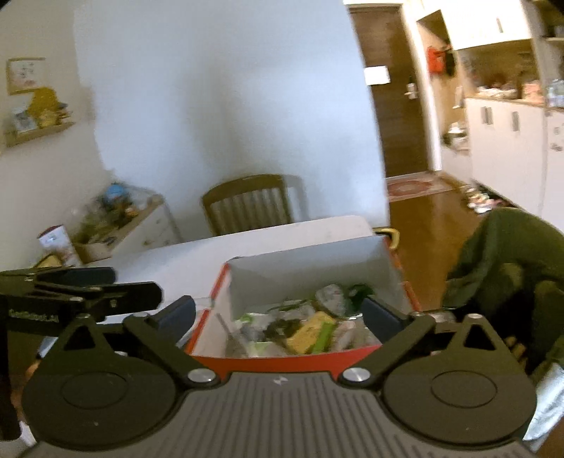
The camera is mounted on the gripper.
How far away from the viewer does the surface at (358, 341) sit? Give it in cm. A rough figure will do.
Answer: 30
Check whether the distance from the camera to the surface at (204, 339) exceeds 20 cm. Reply YES or NO.
Answer: YES.
So how far away from us is the surface at (230, 33) in this picture? Give it in cm. A rough figure will do.
Answer: 101
Which is farther away in this picture, the surface at (148, 343) or the surface at (351, 125)?
Answer: surface at (351, 125)
I'd like to know the distance between the surface at (230, 33) and the surface at (148, 343). Give it in cm. A rough figure will do.
Answer: 141
Please determine whether the surface at (73, 246) is closer to the camera than the surface at (371, 70). Reply YES or NO.
Answer: YES.
